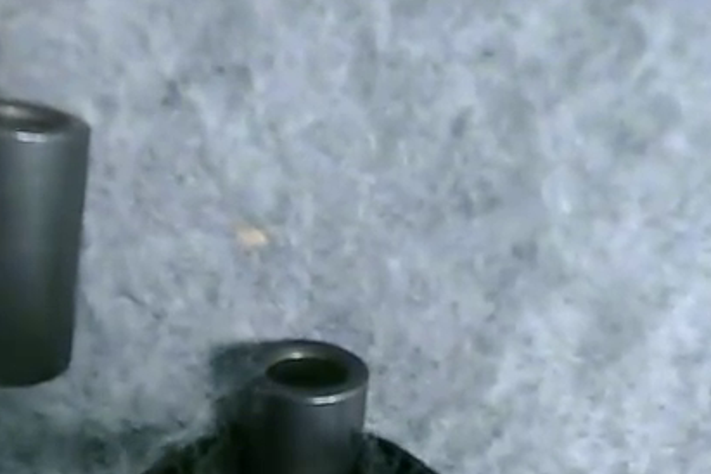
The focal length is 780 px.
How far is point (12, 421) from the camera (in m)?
0.142
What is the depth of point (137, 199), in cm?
12.8
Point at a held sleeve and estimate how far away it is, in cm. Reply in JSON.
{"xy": [294, 466], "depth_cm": 11.5}
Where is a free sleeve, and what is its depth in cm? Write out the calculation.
Position in the image: (11, 239)
Edges: (0, 386), (12, 99)
Span in the image = sqrt((12 - 0)^2 + (386 - 99)^2) = 287 px
Actual span: about 4.4 cm
Depth = focal length * actual span / span in the image = 780 * 4.4 / 287 = 12.0 cm
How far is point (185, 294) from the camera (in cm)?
13.4
